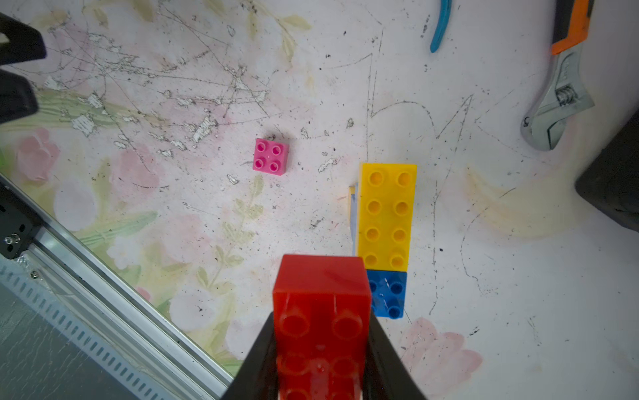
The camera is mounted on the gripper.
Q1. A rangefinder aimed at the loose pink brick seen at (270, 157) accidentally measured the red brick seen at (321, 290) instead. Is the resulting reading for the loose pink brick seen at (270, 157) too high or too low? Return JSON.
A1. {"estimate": "too low"}

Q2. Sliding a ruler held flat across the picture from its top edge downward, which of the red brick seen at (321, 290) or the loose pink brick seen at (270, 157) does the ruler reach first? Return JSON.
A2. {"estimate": "the loose pink brick"}

